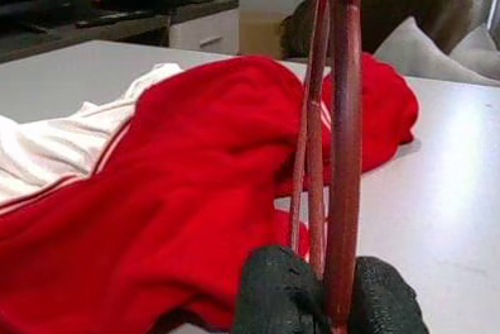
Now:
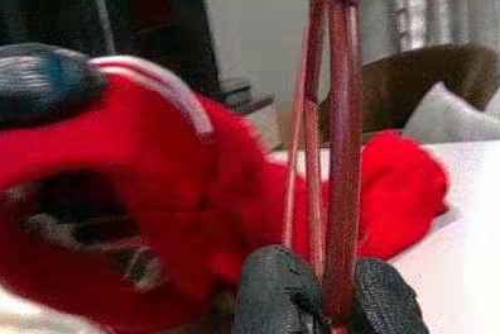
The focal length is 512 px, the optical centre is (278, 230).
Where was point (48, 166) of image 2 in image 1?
moved
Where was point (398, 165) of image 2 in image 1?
[374, 88]
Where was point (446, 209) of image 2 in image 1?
[411, 139]
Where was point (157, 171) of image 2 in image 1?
moved
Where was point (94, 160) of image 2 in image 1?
moved
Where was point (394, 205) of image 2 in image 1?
[365, 127]
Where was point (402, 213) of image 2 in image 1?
[371, 135]
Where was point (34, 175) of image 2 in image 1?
moved
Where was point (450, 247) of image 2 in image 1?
[411, 174]
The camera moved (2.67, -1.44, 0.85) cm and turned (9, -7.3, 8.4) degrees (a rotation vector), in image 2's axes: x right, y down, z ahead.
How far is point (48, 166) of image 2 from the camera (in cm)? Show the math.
Match in image 1: it moved, so can't triangulate
Depth by eye ≈ 17.8 cm
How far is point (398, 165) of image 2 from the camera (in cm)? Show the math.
Match in image 1: (374, 88)
Lens distortion: small
With the camera's turn undone = (374, 88) rotated by (-9, 7.3, -8.4) degrees = (423, 152)
Disparity in x = 423 − 398 = 25 px
Pixels from centre = 423 − 278 = 145 px
Depth = (focal length × move right − pixels from centre × move ahead) ÷ disparity = (512 × 2.67 − 145 × 0.85) ÷ 25 = (1367.04 − 123.25) ÷ 25 = 1243.79 ÷ 25 = 49.8 cm
